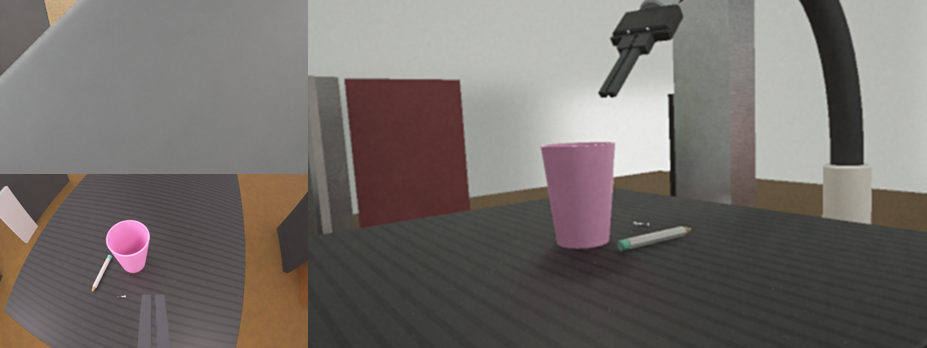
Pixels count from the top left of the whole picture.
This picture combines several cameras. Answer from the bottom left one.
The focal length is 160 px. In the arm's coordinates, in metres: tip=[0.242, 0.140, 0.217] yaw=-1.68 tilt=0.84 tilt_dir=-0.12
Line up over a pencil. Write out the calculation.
Pencil: at (101, 272)
Spot straight below the gripper: (152, 313)
Gap right in the picture ~ -0.121 m
Gap up in the picture ~ 0.095 m
Picture right, in the arm's axes = (cos(yaw), sin(yaw)) = (cos(-1.68), sin(-1.68)) = (-0.109, -0.994)
Picture up, in the arm's axes = (-sin(yaw), cos(yaw)) = (0.994, -0.109)
Move = gap right * picture right + gap up * picture up = -0.121 * (-0.109, -0.994) + 0.095 * (0.994, -0.109) = (0.108, 0.110) m
Goal = tip + move = (0.242, 0.140) + (0.108, 0.110) = (0.350, 0.250) m
Distance to move = sqrt(0.108**2 + 0.110**2) = 0.154 m
Lined up before the move (within 0.02 m)? 0.154 >= 0.02, so no
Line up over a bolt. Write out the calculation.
Bolt: at (122, 296)
Spot straight below the gripper: (152, 313)
Gap right in the picture ~ -0.069 m
Gap up in the picture ~ 0.039 m
Picture right, in the arm's axes = (cos(yaw), sin(yaw)) = (cos(-1.68), sin(-1.68)) = (-0.109, -0.994)
Picture up, in the arm's axes = (-sin(yaw), cos(yaw)) = (0.994, -0.109)
Move = gap right * picture right + gap up * picture up = -0.069 * (-0.109, -0.994) + 0.039 * (0.994, -0.109) = (0.046, 0.064) m
Goal = tip + move = (0.242, 0.140) + (0.046, 0.064) = (0.288, 0.204) m
Distance to move = sqrt(0.046**2 + 0.064**2) = 0.079 m
Lined up before the move (within 0.02 m)? 0.079 >= 0.02, so no
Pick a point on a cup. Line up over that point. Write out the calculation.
Cup: at (129, 244)
Spot straight below the gripper: (152, 313)
Gap right in the picture ~ -0.052 m
Gap up in the picture ~ 0.157 m
Picture right, in the arm's axes = (cos(yaw), sin(yaw)) = (cos(-1.68), sin(-1.68)) = (-0.109, -0.994)
Picture up, in the arm's axes = (-sin(yaw), cos(yaw)) = (0.994, -0.109)
Move = gap right * picture right + gap up * picture up = -0.052 * (-0.109, -0.994) + 0.157 * (0.994, -0.109) = (0.162, 0.035) m
Goal = tip + move = (0.242, 0.140) + (0.162, 0.035) = (0.404, 0.175) m
Distance to move = sqrt(0.162**2 + 0.035**2) = 0.166 m
Lined up before the move (within 0.02 m)? 0.166 >= 0.02, so no
